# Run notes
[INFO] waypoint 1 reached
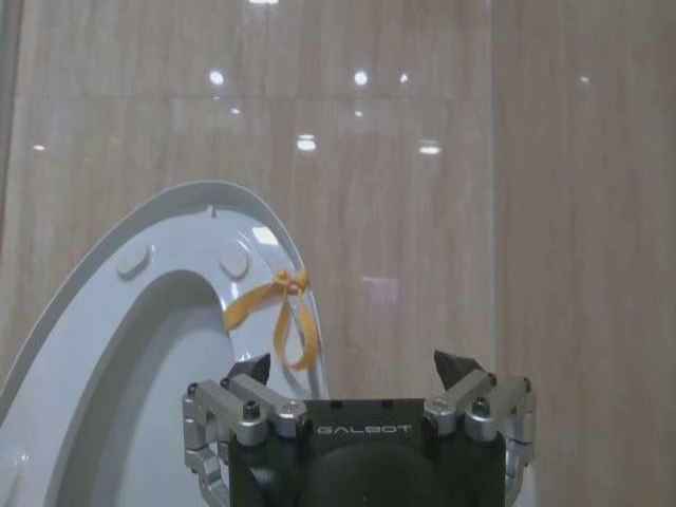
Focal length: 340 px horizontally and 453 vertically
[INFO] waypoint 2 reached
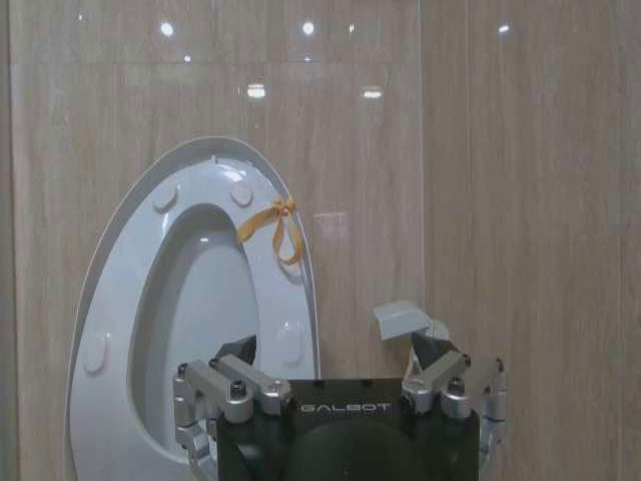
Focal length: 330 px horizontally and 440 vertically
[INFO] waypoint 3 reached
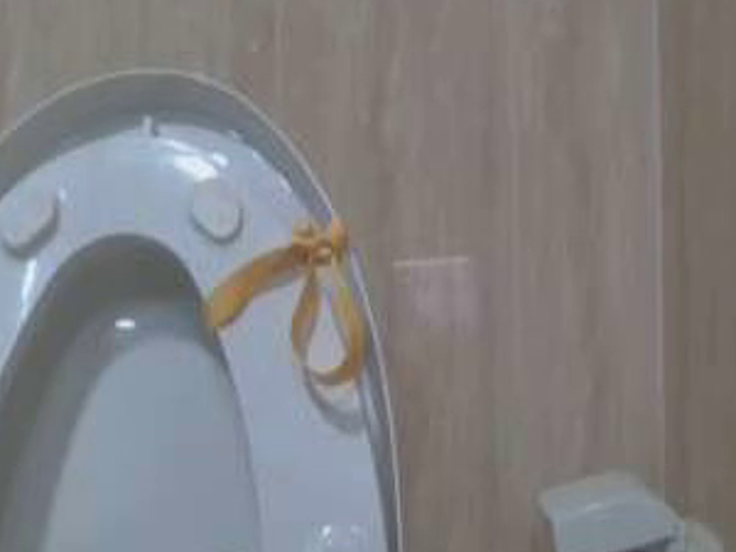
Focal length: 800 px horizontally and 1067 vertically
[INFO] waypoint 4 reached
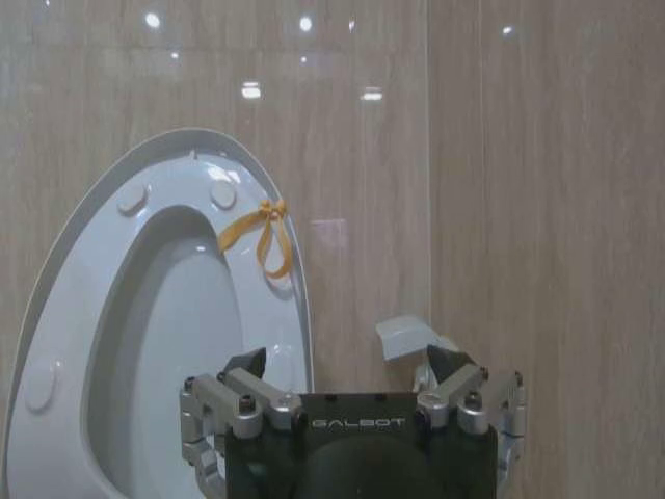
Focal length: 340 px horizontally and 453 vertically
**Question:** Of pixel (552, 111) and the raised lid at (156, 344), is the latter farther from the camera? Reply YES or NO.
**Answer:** YES

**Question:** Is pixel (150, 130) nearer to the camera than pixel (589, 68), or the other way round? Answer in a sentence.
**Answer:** Measured from the camera, the closer of pixel (589, 68) and pixel (150, 130) is pixel (589, 68).

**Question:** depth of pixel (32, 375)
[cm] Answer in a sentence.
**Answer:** The camera is separated from pixel (32, 375) by 41.4 cm.

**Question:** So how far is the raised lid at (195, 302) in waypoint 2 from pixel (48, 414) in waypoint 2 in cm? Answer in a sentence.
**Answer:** From the raised lid at (195, 302) in waypoint 2 to pixel (48, 414) in waypoint 2 it is 52.9 cm.

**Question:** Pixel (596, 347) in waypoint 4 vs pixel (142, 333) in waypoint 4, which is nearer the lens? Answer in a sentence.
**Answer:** The nearer to the camera, of pixel (596, 347) in waypoint 4 and pixel (142, 333) in waypoint 4, is pixel (596, 347) in waypoint 4.

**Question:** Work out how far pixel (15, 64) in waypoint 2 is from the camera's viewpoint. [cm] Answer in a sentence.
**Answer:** Pixel (15, 64) in waypoint 2 has a depth from the camera of 81.3 cm.

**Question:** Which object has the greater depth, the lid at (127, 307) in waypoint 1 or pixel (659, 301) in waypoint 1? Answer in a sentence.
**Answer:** Checking the lid at (127, 307) in waypoint 1 against pixel (659, 301) in waypoint 1, the farther from the camera turns out to be the lid at (127, 307) in waypoint 1.

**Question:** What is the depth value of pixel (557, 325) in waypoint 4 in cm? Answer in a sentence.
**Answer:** Looking through the camera, pixel (557, 325) in waypoint 4 is about 38.3 cm away.

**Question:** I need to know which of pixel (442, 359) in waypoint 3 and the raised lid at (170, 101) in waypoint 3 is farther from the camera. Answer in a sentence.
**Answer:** Between pixel (442, 359) in waypoint 3 and the raised lid at (170, 101) in waypoint 3, the one lying at greater depth is pixel (442, 359) in waypoint 3.

